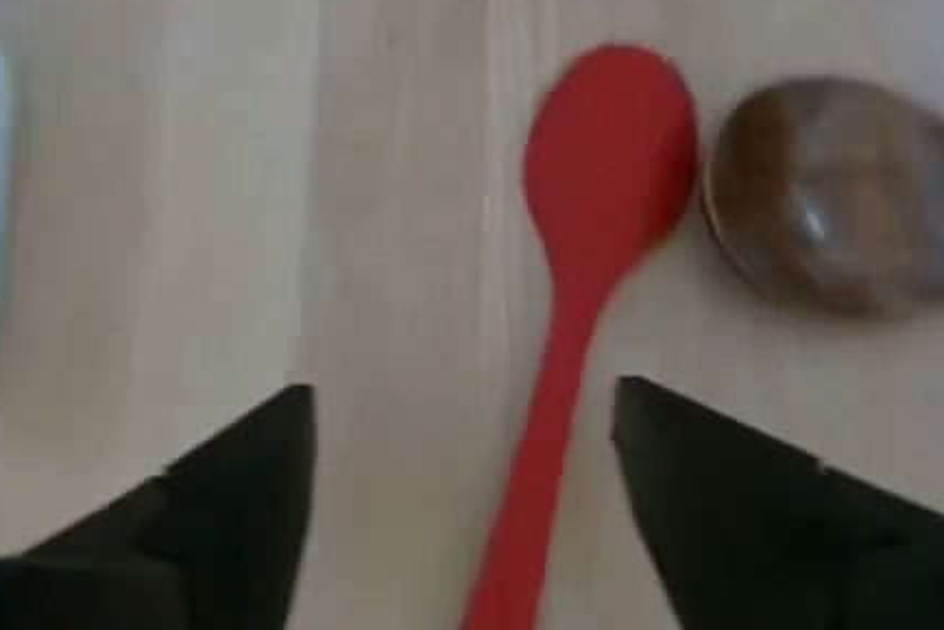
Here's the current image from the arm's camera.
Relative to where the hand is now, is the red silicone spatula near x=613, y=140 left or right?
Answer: Right
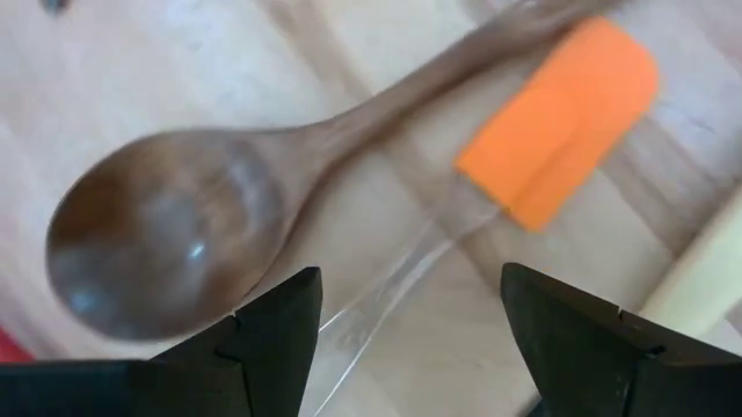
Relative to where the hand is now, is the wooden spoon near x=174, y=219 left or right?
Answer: Left
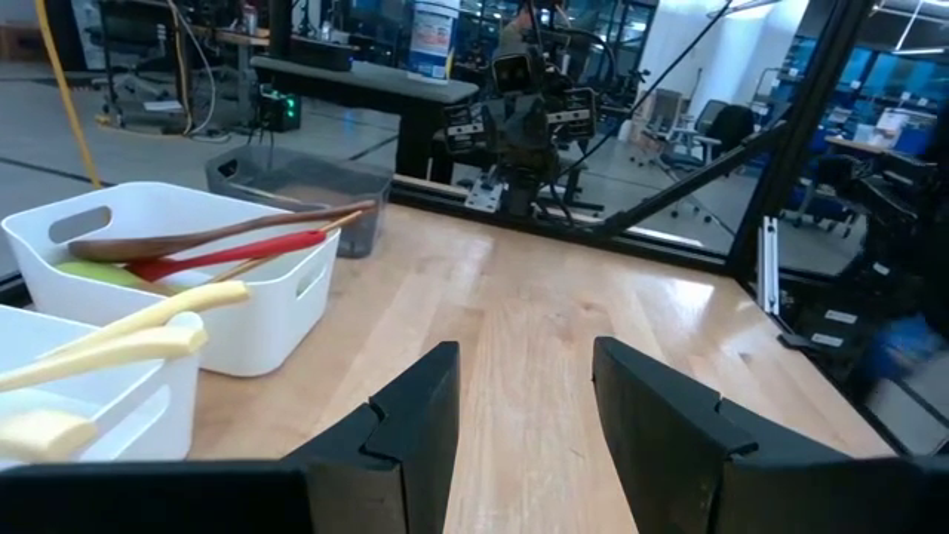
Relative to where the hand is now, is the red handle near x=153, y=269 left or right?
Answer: Left
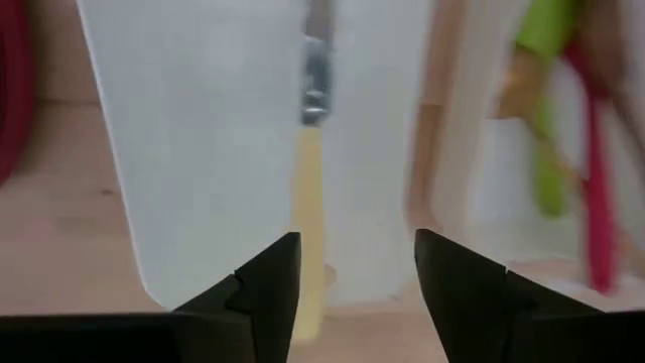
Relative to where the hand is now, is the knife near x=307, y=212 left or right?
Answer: Left
